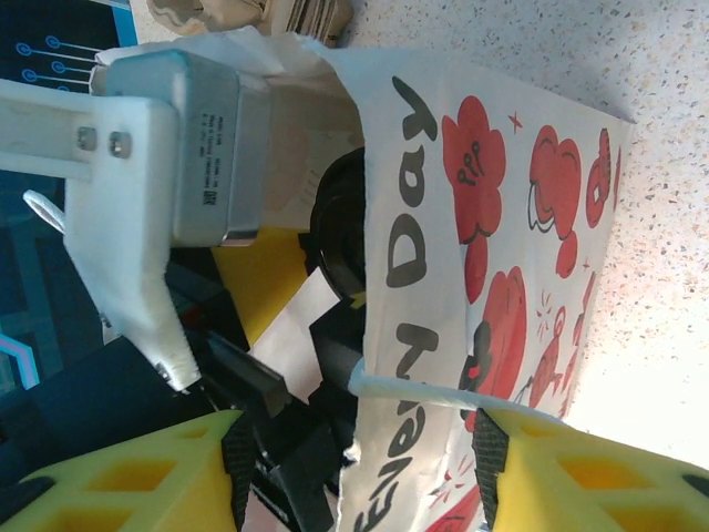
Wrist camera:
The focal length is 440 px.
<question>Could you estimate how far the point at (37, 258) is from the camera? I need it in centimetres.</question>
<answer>60.9</answer>
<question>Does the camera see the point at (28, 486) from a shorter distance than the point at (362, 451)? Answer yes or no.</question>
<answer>Yes.</answer>
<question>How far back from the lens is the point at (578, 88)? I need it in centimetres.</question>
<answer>27.9</answer>
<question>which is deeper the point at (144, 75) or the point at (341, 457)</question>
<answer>point at (341, 457)</answer>
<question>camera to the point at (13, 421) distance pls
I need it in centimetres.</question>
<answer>10.4</answer>
